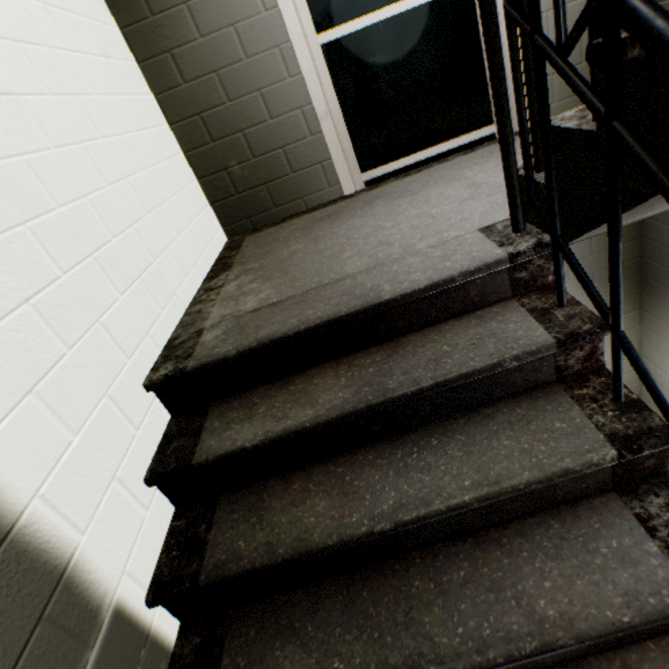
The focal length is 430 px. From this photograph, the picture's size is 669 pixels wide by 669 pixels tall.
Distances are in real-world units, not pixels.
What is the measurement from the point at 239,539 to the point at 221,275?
1.52m

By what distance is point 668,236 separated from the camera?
2.99 metres

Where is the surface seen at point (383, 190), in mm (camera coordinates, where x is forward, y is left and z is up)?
(2812, -327, 914)

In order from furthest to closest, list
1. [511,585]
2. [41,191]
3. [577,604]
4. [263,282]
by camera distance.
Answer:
[263,282], [41,191], [511,585], [577,604]

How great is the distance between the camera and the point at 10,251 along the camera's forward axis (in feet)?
4.15

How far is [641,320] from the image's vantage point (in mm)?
3631

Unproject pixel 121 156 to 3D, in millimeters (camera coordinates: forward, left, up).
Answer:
(2100, 951, 795)

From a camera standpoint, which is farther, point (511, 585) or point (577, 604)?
point (511, 585)

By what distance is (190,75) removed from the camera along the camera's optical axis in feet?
9.03

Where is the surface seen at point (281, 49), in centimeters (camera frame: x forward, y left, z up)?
(270, 30, 167)

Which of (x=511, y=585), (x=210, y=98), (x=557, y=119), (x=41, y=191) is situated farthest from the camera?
(x=210, y=98)

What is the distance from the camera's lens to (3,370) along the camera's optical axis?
1.10 meters

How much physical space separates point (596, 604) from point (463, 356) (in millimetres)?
717

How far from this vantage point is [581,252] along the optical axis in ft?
10.9

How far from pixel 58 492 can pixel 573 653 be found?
4.35ft

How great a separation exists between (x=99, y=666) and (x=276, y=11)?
3.07 meters

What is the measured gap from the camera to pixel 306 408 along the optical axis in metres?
1.41

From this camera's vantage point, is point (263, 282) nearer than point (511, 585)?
No

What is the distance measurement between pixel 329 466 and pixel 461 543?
1.52ft

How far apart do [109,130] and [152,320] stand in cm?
92

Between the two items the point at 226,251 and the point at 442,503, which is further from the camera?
the point at 226,251

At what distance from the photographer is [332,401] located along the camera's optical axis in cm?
139

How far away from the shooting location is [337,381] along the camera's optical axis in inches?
58.0
